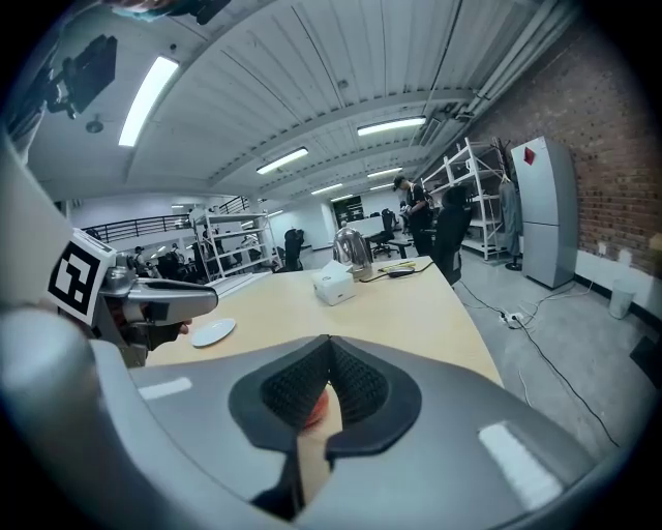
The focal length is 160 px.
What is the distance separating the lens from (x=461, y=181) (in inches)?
88.20

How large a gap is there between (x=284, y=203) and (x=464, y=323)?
5470 mm

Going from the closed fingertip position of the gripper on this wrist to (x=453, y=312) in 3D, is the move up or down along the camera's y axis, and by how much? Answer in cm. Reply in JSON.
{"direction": "down", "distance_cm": 6.2}

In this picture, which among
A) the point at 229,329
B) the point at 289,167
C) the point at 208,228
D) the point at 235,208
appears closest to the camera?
the point at 229,329

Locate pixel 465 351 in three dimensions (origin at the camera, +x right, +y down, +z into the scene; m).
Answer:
(0.207, 0.146, 0.178)

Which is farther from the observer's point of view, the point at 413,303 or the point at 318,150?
the point at 318,150

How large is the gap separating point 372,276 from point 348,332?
323mm

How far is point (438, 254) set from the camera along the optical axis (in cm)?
105.2

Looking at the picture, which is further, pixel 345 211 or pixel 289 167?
pixel 345 211

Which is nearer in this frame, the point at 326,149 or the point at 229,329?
the point at 229,329

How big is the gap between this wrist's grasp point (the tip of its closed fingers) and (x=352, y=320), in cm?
27.2

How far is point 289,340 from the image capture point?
0.330 meters

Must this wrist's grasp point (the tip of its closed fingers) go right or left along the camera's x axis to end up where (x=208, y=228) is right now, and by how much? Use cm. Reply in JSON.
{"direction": "left", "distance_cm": 235.1}

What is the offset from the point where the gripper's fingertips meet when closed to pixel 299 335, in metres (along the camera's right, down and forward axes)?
(-0.071, 0.129, 0.232)

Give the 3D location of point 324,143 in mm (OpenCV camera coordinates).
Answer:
(-183, -2433, 2883)

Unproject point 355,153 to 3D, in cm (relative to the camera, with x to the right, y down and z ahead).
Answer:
(57.9, -269.8, 358.9)

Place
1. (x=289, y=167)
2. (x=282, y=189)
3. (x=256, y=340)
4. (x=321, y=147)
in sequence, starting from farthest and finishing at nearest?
(x=282, y=189) > (x=289, y=167) > (x=321, y=147) > (x=256, y=340)

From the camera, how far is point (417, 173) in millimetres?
4437

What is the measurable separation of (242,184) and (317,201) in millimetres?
2287

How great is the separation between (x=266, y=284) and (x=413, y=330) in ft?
2.600

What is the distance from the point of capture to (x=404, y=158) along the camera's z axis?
4195 mm

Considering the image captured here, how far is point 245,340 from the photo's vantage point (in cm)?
35.1

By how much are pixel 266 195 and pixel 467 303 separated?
5.453 meters

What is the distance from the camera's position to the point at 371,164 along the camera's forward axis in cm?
431.6

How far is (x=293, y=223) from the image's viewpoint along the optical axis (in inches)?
200.45

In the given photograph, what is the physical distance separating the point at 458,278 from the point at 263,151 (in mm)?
3407

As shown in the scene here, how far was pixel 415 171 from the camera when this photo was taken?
4.482 meters
